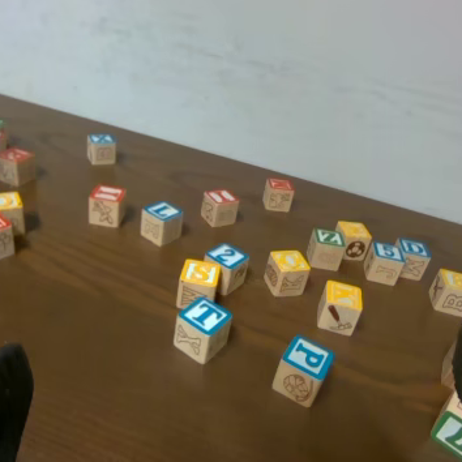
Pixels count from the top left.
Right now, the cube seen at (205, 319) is 8.3 in from the gripper tips.
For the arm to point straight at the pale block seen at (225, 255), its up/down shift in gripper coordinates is 4.2 in down.
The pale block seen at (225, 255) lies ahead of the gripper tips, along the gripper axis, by 10.1 in.
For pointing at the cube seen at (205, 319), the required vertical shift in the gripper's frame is down.
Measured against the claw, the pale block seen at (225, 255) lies left.
